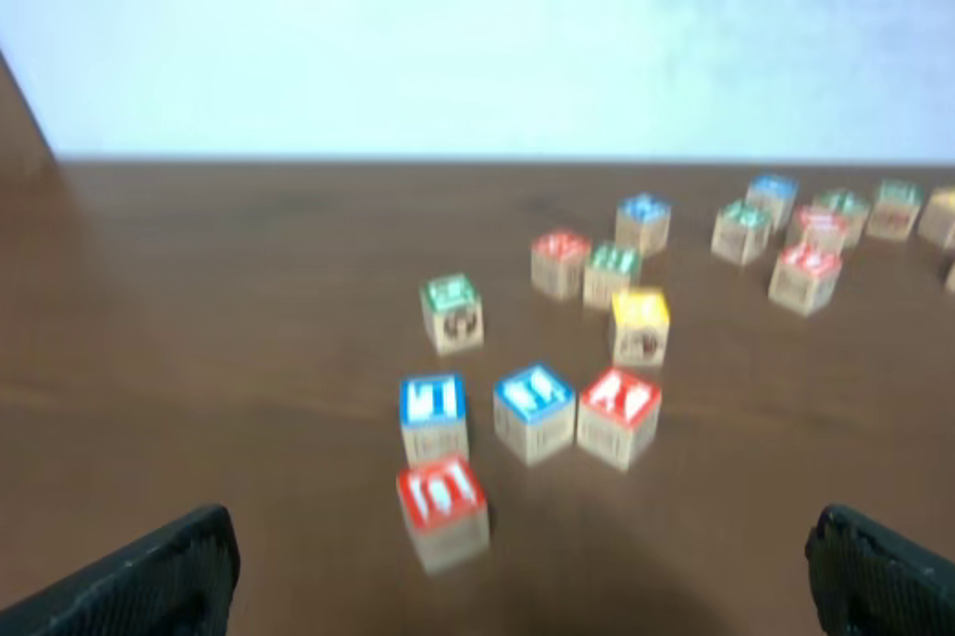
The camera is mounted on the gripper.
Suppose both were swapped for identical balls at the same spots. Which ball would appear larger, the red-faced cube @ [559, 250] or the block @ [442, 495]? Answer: The block.
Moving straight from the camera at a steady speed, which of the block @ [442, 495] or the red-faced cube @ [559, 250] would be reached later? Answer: The red-faced cube.
